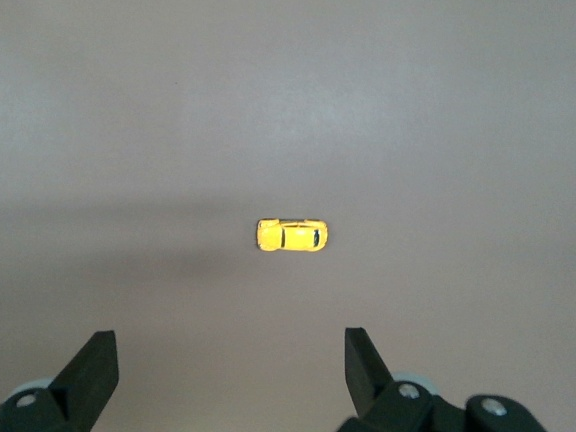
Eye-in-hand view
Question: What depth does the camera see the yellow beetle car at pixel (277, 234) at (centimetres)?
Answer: That's 57.6 centimetres.

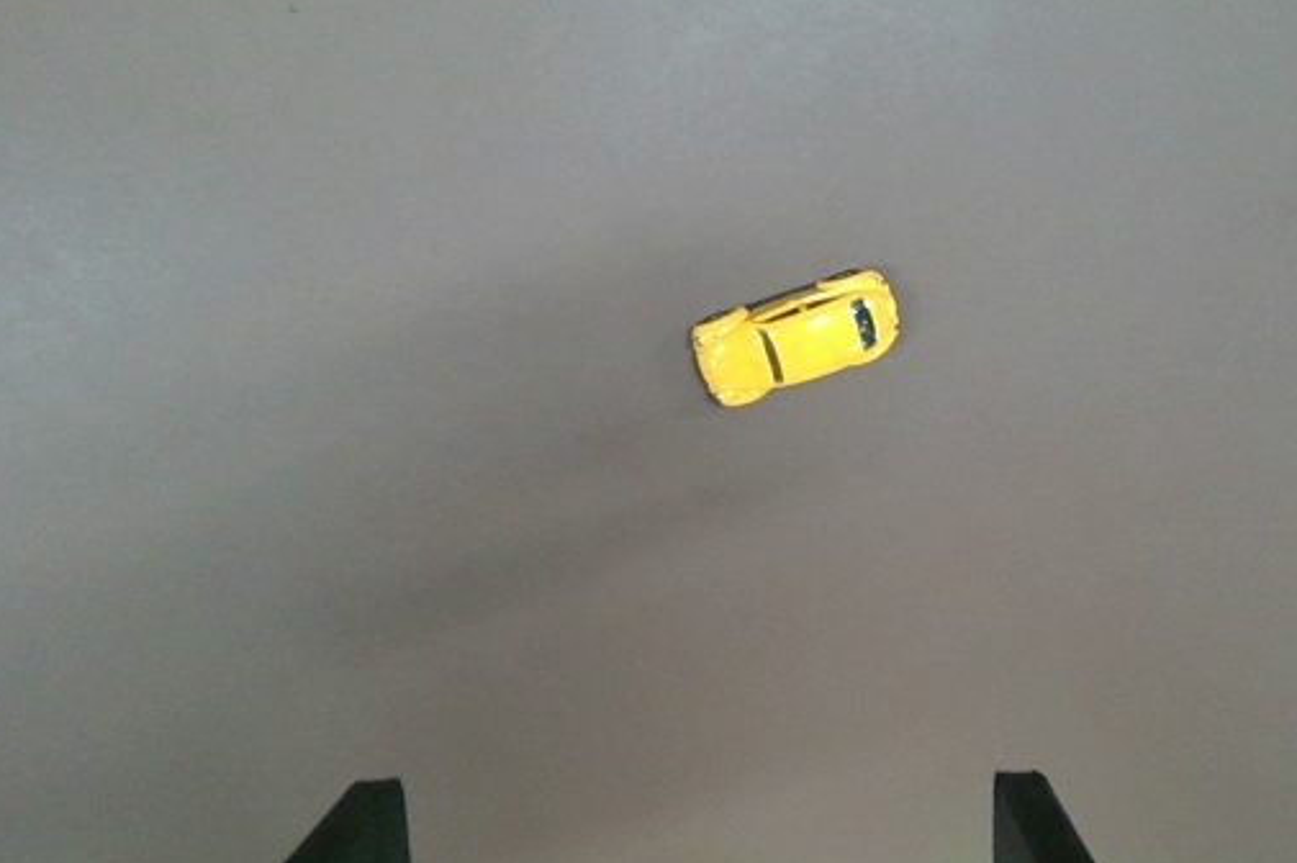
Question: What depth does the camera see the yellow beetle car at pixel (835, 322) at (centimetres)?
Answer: That's 49.5 centimetres.

